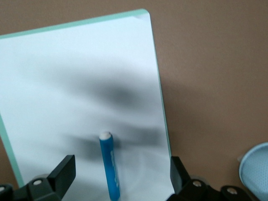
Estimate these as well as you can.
For alignment with the marker seen at 110,168, the direction of travel is left.
Looking down the gripper's axis, the fingertips are behind the marker seen at 110,168 by 2 inches.
